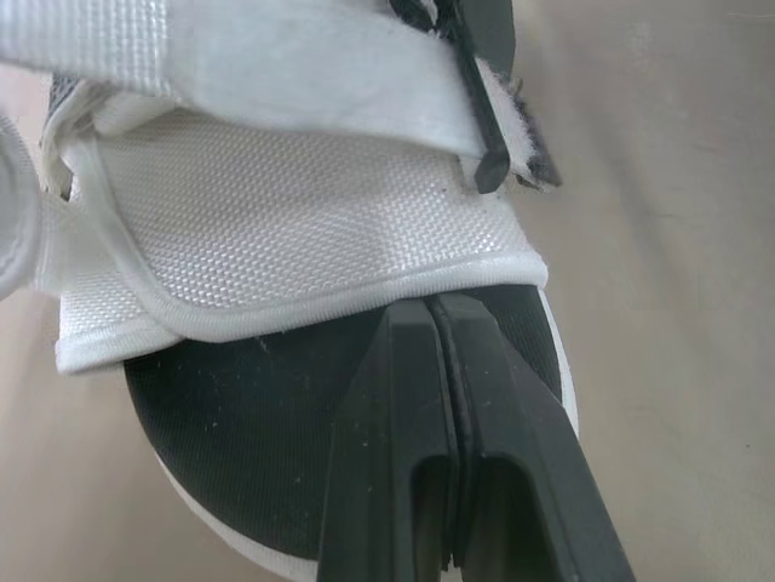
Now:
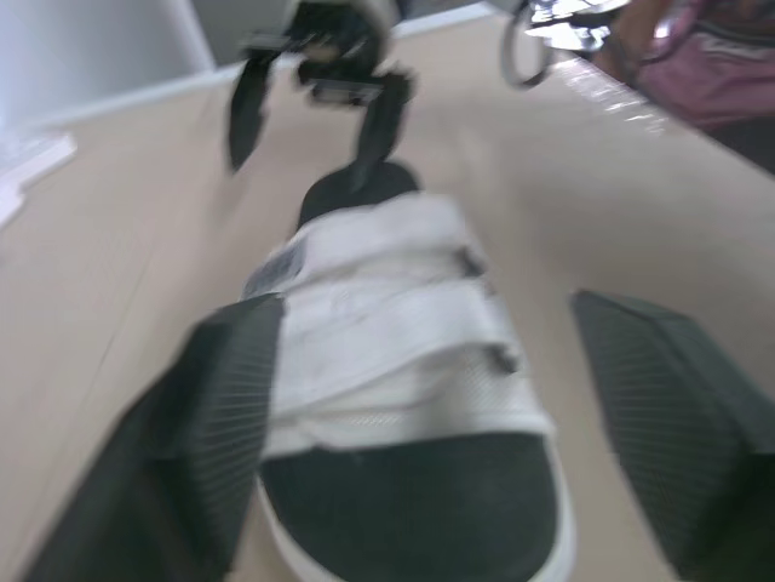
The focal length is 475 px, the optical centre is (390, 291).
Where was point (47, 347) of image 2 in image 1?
out of view
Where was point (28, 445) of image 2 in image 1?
out of view
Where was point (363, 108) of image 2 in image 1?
out of view
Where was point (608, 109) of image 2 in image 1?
out of view
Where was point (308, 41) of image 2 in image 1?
out of view
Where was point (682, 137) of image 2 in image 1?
out of view
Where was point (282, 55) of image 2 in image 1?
out of view
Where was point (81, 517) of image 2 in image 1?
on the gripper
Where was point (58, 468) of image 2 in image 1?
out of view
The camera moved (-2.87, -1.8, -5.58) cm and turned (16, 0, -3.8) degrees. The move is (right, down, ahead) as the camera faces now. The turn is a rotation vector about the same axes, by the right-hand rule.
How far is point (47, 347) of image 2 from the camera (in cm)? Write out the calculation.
Match in image 1: out of view, so can't triangulate
Depth ~ 28.4 cm
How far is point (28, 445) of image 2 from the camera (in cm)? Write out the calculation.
Match in image 1: out of view, so can't triangulate
Depth ~ 22.5 cm
